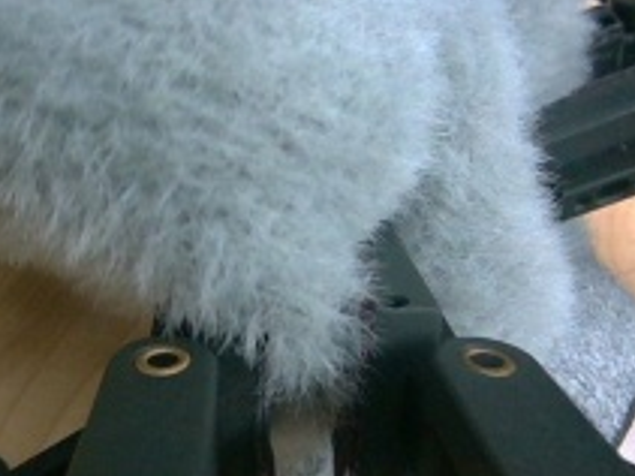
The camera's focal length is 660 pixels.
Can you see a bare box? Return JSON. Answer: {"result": false}
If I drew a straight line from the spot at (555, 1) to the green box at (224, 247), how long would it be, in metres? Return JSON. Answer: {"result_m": null}
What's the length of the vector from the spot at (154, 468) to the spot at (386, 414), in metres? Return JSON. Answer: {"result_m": 0.035}
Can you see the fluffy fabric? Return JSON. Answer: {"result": true}
